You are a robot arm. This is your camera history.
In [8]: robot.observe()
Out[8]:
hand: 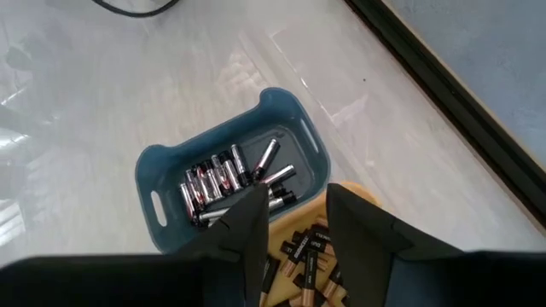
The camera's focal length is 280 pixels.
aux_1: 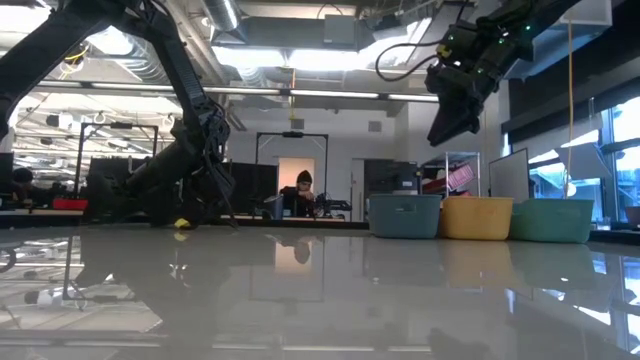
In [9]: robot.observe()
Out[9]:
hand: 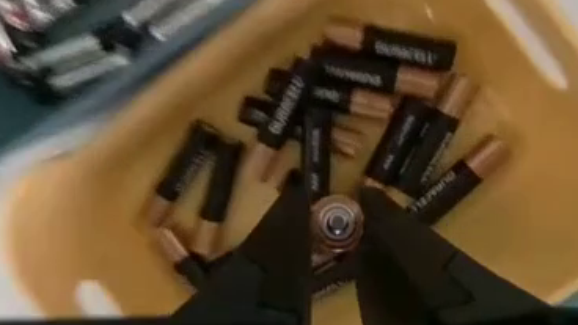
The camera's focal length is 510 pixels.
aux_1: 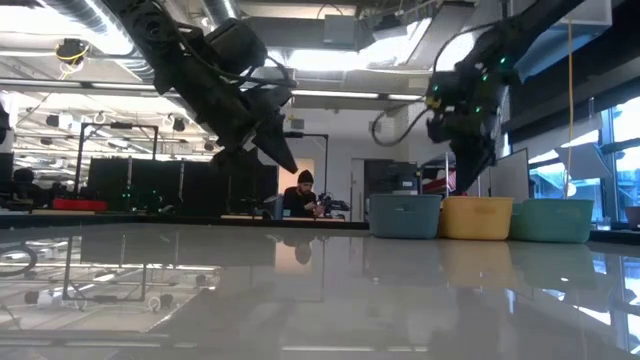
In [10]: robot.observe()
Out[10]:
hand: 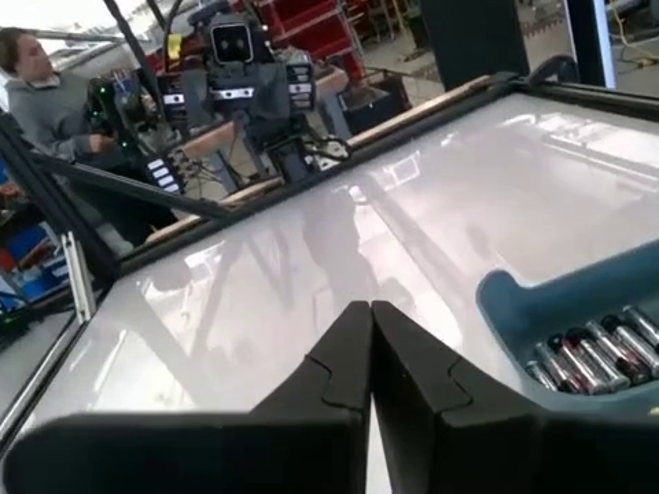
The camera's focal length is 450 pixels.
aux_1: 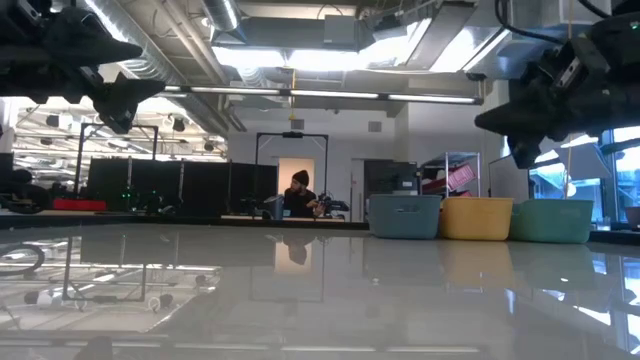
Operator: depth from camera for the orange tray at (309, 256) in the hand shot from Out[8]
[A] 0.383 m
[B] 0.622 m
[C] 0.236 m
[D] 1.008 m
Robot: C
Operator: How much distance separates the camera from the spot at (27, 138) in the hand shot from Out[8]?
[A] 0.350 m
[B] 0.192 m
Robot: A
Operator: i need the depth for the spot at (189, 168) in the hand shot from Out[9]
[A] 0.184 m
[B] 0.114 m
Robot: A
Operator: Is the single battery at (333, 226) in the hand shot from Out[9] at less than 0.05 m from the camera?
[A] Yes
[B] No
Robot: B
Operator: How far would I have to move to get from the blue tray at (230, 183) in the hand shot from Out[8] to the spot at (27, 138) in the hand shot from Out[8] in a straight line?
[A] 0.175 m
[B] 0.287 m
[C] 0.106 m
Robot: B
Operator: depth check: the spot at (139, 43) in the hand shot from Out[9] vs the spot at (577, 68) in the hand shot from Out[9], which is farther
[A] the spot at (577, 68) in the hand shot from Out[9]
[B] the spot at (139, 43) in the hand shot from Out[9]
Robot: B
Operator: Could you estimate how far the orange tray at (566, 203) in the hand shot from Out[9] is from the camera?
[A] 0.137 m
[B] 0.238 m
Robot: A
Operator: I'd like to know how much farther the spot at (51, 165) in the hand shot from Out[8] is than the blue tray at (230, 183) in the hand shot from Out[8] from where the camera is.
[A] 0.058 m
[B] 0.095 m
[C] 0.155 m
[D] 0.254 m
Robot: A
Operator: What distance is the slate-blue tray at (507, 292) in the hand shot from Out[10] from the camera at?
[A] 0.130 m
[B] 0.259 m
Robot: B
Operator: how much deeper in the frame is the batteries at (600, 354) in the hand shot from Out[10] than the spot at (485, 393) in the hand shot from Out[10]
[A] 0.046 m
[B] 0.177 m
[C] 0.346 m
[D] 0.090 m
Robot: B
